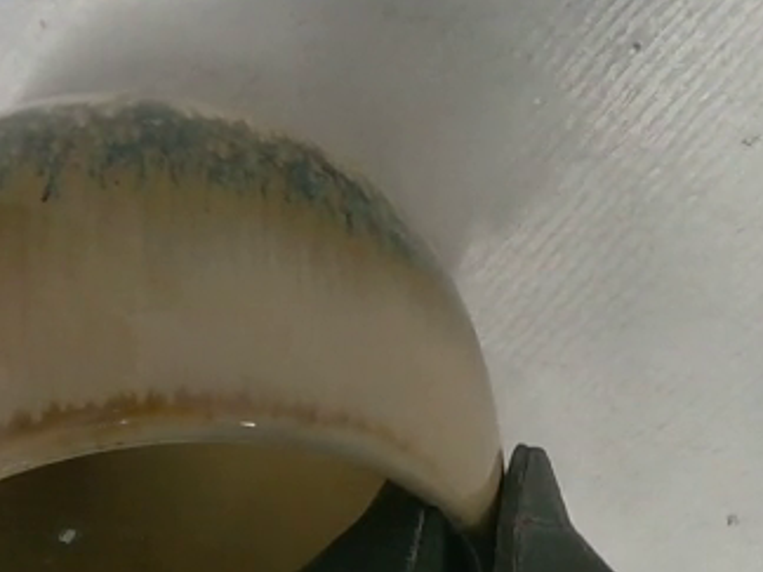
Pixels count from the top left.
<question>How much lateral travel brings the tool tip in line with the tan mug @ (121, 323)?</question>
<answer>Left: 3.3 centimetres</answer>
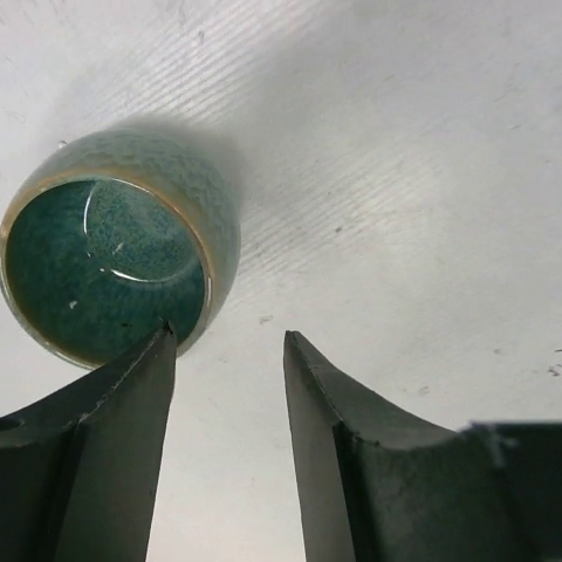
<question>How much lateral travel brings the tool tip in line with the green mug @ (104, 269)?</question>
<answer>Left: 7.6 centimetres</answer>
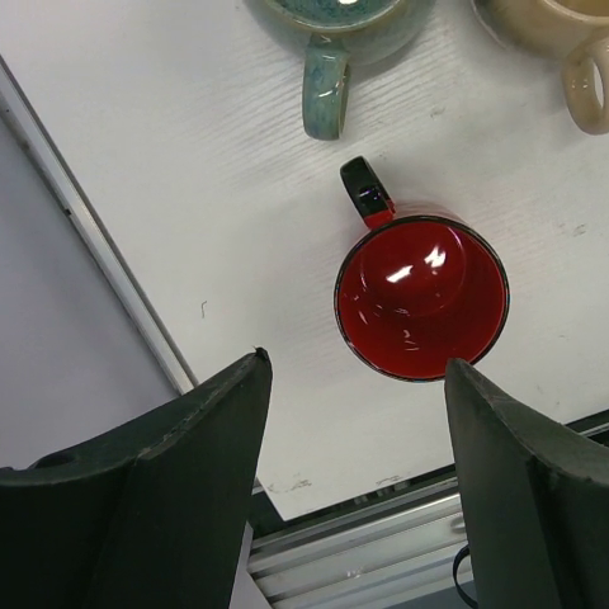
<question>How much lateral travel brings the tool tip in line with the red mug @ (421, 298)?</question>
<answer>Right: 3.7 centimetres</answer>
